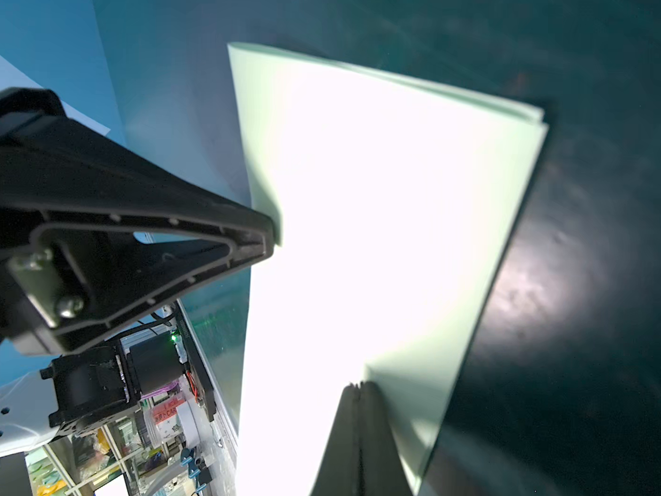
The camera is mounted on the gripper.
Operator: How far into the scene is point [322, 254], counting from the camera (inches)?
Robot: Roughly 3.8 inches.
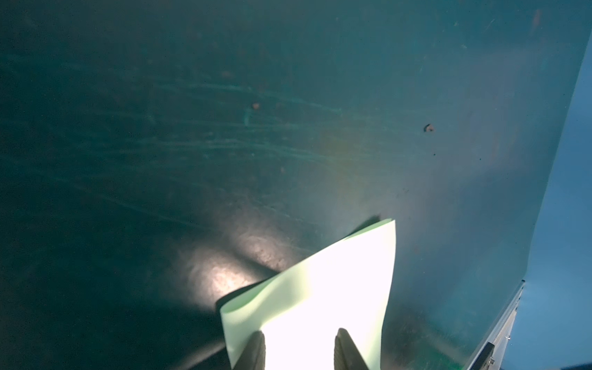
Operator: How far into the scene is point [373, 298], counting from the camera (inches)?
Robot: Roughly 5.4 inches.
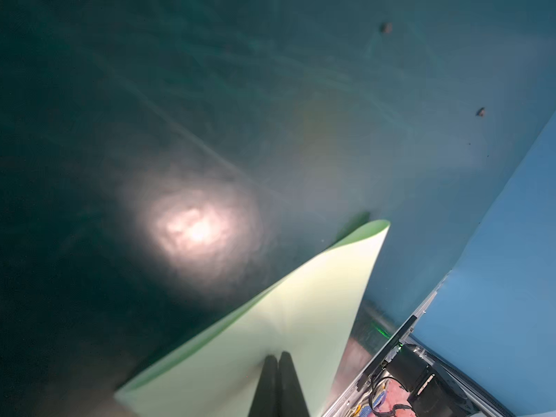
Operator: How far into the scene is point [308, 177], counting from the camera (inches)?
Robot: Roughly 2.2 inches.
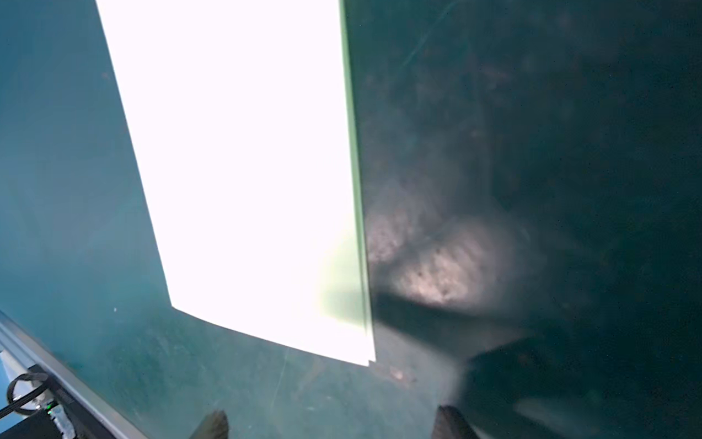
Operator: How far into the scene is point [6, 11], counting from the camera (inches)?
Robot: Roughly 7.7 inches.
